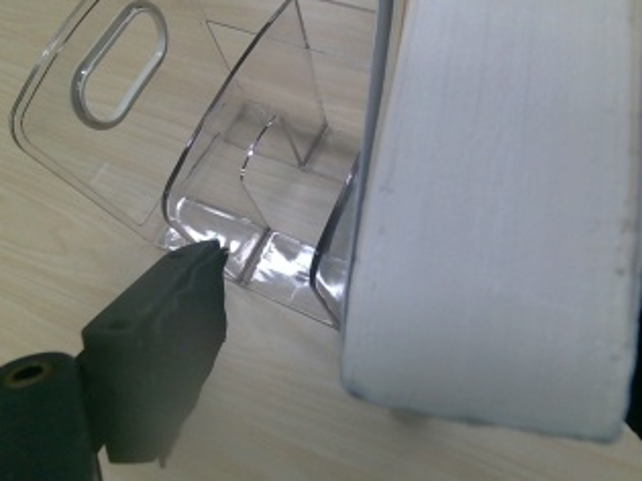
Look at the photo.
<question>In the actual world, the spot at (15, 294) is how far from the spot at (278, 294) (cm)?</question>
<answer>The distance is about 20.5 centimeters.</answer>
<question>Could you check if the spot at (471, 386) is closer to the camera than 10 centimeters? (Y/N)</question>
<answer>Y.</answer>
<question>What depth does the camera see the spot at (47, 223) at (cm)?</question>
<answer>It's 36.6 centimeters away.</answer>
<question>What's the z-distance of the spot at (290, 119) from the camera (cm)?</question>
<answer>The depth is 30.7 centimeters.</answer>
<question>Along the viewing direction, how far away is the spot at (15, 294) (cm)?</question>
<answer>Depth: 34.7 centimeters.</answer>
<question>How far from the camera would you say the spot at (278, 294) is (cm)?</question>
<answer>Its depth is about 30.6 centimeters.</answer>
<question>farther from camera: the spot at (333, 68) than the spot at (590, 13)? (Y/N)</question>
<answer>Y.</answer>
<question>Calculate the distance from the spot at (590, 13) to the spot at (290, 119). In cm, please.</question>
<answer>Straight line: 24.3 centimeters.</answer>
